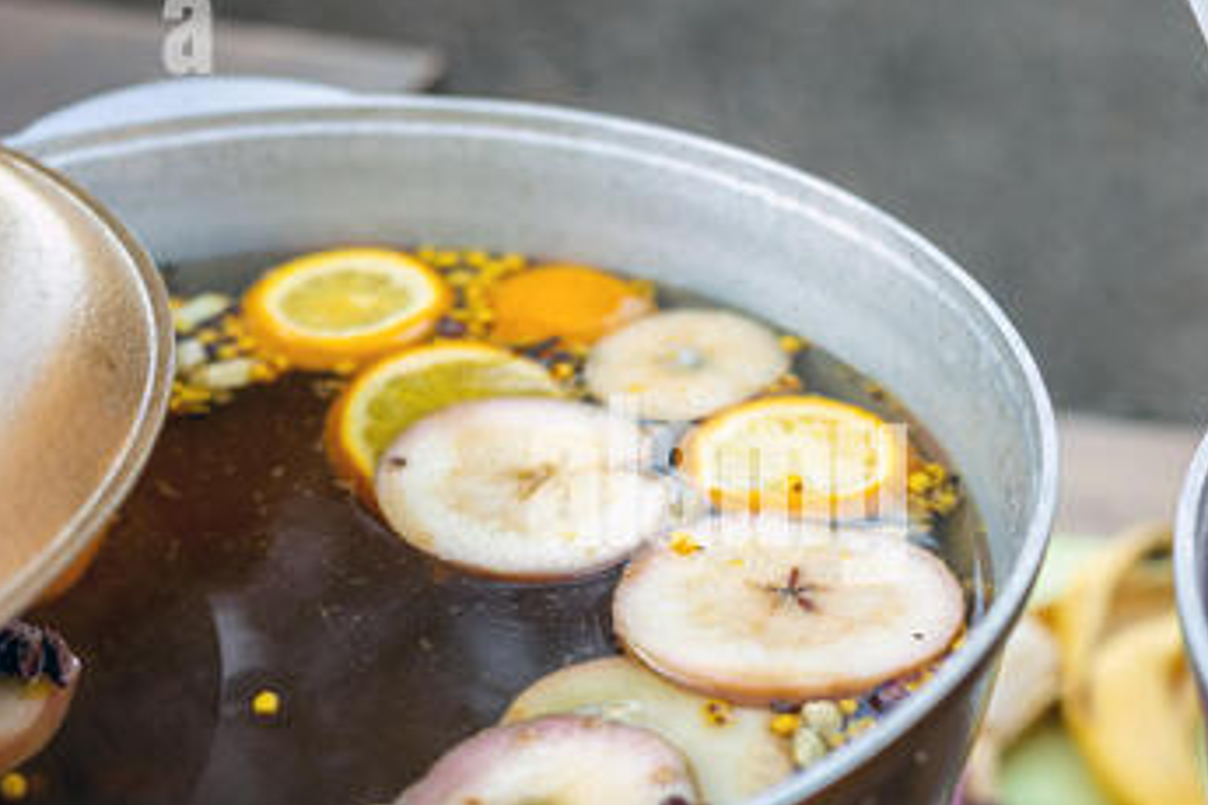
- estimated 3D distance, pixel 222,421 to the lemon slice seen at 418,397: 4.8 centimetres
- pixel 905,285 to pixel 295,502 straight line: 15.2 centimetres
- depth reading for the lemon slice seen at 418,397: 60.6 centimetres
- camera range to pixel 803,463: 58.3 centimetres
